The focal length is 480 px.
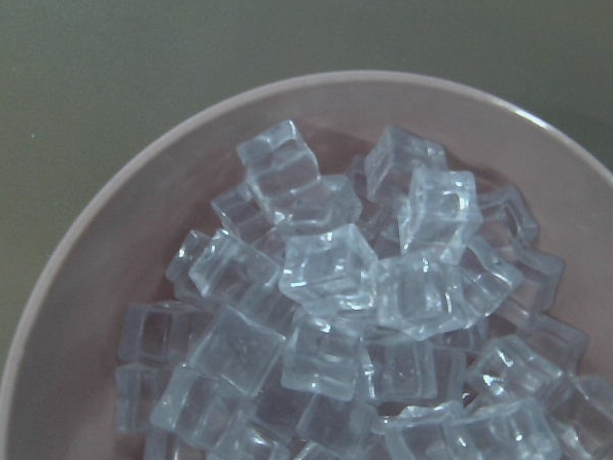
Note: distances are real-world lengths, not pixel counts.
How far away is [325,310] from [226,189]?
56 mm

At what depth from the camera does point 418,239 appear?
0.508ft

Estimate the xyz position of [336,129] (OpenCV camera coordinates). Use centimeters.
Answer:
(1.0, -3.5, 16.5)

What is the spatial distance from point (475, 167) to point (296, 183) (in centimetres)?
6.7

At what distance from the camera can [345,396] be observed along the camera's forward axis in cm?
16.1

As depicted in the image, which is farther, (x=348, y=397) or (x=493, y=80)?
(x=493, y=80)

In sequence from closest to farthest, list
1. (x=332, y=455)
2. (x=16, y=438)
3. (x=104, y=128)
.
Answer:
(x=16, y=438), (x=332, y=455), (x=104, y=128)

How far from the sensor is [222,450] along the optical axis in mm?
159

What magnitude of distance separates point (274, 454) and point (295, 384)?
0.026 metres

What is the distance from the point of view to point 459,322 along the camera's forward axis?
155 mm

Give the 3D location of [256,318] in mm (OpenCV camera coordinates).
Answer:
(-16, 29, 158)

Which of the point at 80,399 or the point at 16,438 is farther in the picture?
the point at 80,399

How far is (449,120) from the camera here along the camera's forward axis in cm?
15.9

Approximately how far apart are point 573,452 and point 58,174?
0.242m

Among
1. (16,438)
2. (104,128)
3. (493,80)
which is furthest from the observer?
(493,80)

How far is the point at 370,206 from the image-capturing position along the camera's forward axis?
16.9cm

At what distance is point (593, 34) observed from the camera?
27.8 centimetres

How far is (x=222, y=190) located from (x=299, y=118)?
0.039 m

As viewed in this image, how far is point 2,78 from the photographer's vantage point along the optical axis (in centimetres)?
22.9

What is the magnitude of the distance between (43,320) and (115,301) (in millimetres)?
35

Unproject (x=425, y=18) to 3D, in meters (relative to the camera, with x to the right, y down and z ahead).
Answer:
(0.066, -0.118, 0.265)

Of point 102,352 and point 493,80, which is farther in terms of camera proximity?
point 493,80

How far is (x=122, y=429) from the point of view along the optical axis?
16.0 centimetres
